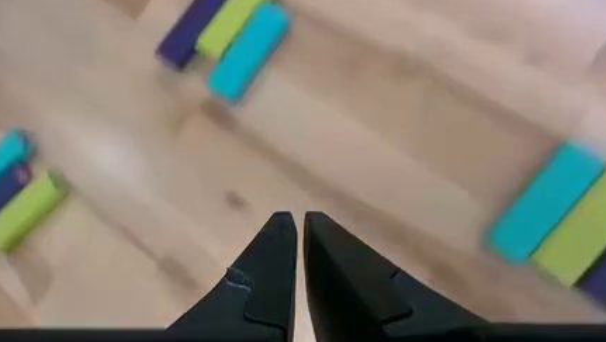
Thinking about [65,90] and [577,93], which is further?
[65,90]

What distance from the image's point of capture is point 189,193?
332 millimetres

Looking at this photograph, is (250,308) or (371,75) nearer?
(250,308)

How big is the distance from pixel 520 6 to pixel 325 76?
0.442 feet

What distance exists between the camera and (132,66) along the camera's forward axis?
0.36 metres

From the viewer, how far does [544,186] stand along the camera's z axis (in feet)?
0.90

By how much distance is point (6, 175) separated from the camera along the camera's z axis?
1.155 feet

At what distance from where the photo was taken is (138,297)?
1.068 feet

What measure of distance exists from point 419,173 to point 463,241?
0.160ft

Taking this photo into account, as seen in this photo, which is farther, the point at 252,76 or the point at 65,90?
the point at 65,90

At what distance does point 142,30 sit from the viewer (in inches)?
14.37

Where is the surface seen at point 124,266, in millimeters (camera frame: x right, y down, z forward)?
(-133, 71, 332)

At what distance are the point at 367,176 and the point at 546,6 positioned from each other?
0.16 metres

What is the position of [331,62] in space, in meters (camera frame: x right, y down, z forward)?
(0.019, -0.078, 0.328)

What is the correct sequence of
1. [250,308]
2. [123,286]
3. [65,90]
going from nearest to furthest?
[250,308] → [123,286] → [65,90]

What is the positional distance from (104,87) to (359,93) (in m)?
0.21

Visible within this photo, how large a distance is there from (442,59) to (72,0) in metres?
0.32

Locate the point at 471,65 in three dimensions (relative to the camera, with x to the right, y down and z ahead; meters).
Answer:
(0.110, -0.069, 0.308)

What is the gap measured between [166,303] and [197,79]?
167 mm

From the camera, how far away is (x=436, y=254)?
293 mm

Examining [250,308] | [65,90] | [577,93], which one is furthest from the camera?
[65,90]

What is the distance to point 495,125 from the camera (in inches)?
11.76

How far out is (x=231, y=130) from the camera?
1.095ft
